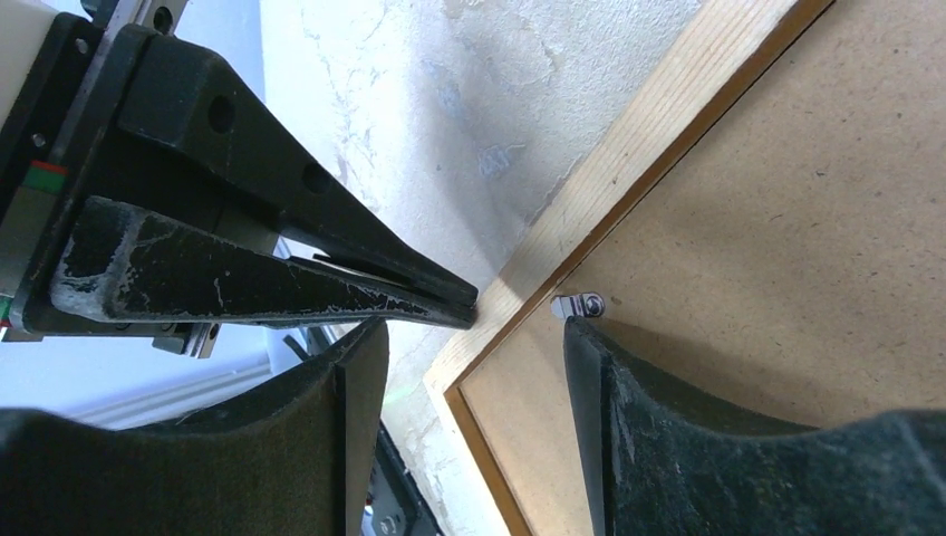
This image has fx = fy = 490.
1. fingertips—the brown backing board at pixel x=766, y=273 distance (cm)?
8.0 centimeters
2. Hey, is the small metal clip within 7 centimeters of your fingertips right now? Write 1 for yes and 0 for no.
1
